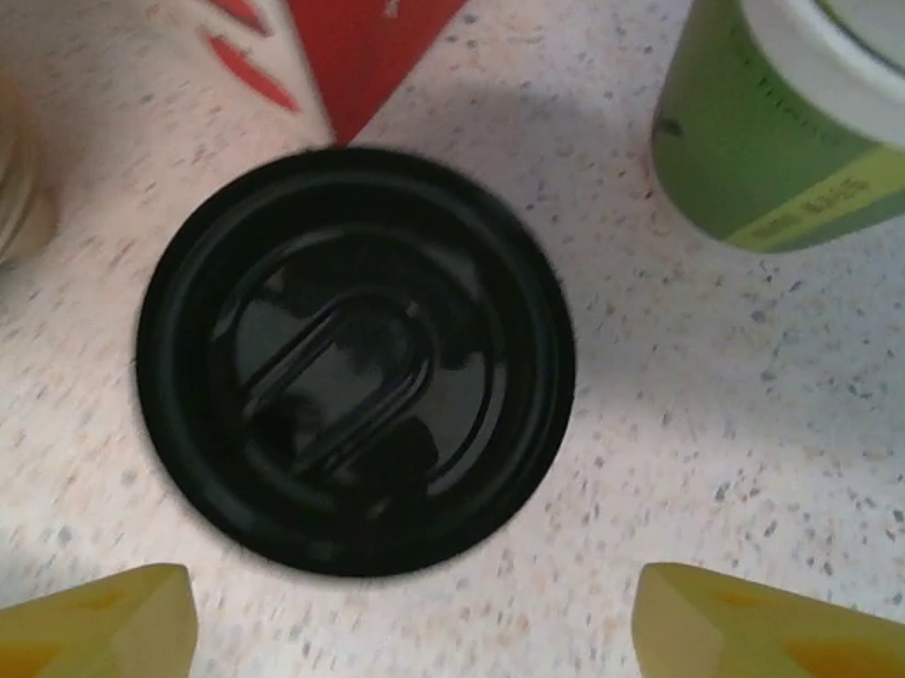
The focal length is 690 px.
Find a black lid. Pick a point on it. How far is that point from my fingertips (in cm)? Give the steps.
Where the fingertips would meet: pixel (412, 598), depth ≈ 9.3 cm
Black lid: pixel (355, 345), depth ≈ 16.7 cm
Forward = object depth − fingertip depth = 16.7 − 9.3 = 7.4 cm
Right of the fingertips ≈ -1.3 cm
Down from the fingertips ≈ -3.4 cm
Total distance = √(forward² + right² + down²) = √(7.4² + (-1.3)² + (-3.4)²) = 8.2 cm
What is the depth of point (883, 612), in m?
0.185
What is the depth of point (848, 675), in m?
0.070
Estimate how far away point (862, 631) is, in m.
0.069
